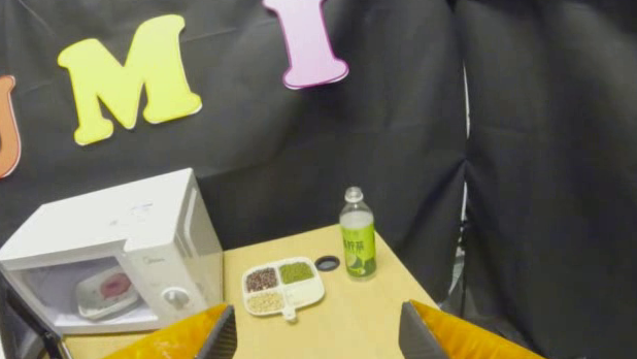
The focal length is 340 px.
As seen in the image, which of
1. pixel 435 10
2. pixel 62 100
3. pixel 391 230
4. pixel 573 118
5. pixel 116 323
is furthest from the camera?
pixel 391 230

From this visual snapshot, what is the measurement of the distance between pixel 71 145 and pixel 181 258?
0.584 metres

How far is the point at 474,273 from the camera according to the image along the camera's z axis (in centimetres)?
115.8

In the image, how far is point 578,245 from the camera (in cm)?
63.6

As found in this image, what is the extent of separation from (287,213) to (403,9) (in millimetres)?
734

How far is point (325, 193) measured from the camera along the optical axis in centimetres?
93.3

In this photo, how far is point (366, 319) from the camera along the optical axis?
532mm

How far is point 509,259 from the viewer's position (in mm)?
926

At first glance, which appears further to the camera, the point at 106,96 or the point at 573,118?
the point at 106,96

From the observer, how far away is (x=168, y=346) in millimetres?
97

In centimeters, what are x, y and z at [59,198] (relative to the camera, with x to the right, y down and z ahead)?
(-72.8, 5.9, 71.2)

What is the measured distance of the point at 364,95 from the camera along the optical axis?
0.853m

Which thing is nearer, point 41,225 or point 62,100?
point 41,225

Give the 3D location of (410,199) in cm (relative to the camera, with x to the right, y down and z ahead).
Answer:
(29.2, 7.2, 100.8)

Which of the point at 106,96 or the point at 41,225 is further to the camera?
the point at 106,96

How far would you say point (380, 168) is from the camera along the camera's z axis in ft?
3.109

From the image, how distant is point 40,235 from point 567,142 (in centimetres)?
116.7

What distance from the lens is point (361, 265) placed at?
61.2 cm

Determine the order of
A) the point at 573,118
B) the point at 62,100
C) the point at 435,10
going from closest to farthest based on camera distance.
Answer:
the point at 573,118, the point at 62,100, the point at 435,10

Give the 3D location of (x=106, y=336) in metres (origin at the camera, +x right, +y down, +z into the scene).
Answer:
(-0.442, 0.376, 0.508)

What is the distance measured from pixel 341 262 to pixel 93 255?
50.2 centimetres

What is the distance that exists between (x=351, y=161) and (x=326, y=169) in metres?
0.078

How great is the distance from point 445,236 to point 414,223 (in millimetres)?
193
